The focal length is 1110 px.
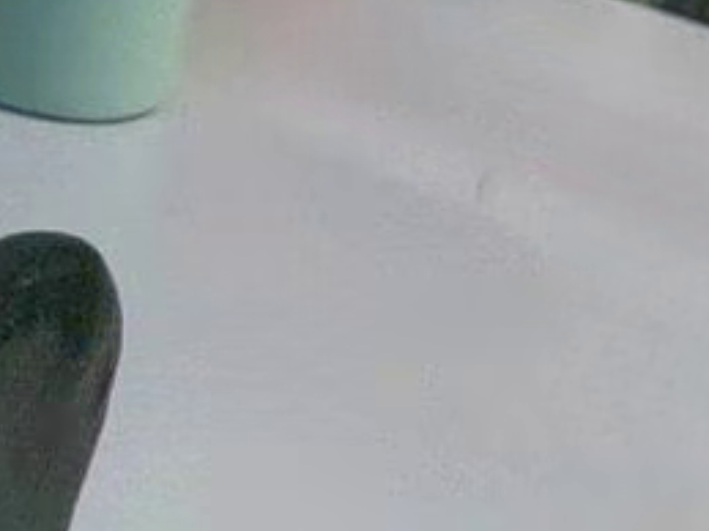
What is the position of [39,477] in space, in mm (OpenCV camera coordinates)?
(-23, 16, 84)

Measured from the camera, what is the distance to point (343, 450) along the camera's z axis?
0.770 ft

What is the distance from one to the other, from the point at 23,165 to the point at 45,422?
23.3cm

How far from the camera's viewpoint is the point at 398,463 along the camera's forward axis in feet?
0.77

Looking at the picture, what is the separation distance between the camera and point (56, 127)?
330 mm

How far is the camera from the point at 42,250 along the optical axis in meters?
0.09

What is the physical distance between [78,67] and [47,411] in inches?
10.41

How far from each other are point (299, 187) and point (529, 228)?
7.8 cm

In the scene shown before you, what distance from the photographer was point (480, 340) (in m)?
0.29

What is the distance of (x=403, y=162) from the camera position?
38.0 cm

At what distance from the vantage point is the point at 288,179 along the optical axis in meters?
0.34

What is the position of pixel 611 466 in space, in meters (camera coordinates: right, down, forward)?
(0.059, 0.046, 0.254)

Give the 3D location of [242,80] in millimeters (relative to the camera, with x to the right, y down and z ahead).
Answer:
(-41, -68, 408)

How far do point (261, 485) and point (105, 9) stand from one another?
17.0 cm

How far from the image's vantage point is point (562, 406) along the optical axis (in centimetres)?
27.1

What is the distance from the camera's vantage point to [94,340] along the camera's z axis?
96 millimetres

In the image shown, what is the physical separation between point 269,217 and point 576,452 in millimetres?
112

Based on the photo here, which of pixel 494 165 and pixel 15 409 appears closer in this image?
pixel 15 409

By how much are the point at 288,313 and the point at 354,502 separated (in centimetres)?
6.7
